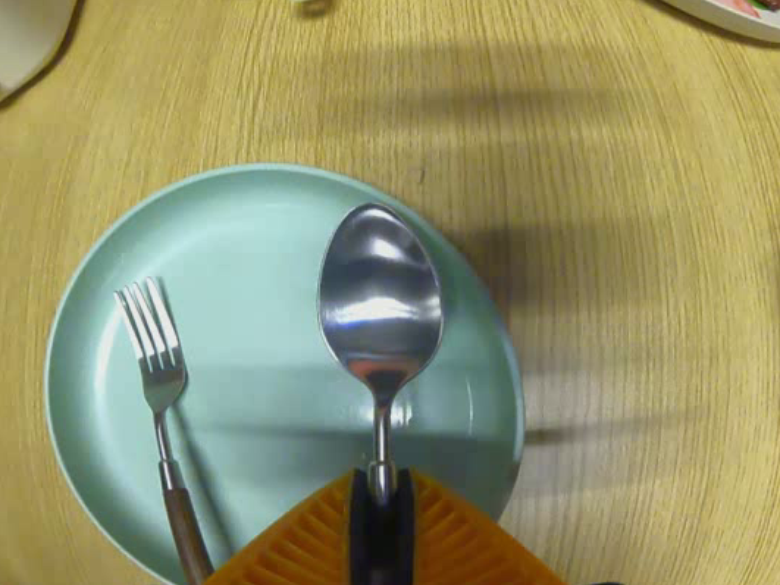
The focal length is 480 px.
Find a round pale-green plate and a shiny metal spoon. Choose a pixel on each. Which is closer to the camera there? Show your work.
Round pale-green plate: pixel (271, 416), depth ≈ 19.3 cm
Shiny metal spoon: pixel (381, 291), depth ≈ 14.9 cm
Compare the depths: 14.9 < 19.3
Closer: shiny metal spoon
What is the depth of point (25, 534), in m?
0.211
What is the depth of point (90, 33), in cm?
28.1
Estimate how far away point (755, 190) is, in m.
0.179
